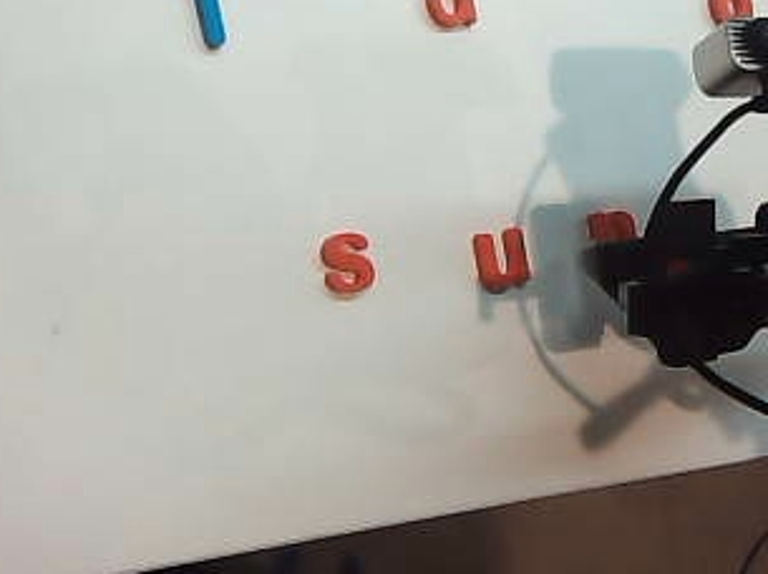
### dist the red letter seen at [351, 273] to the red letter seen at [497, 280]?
7 centimeters.

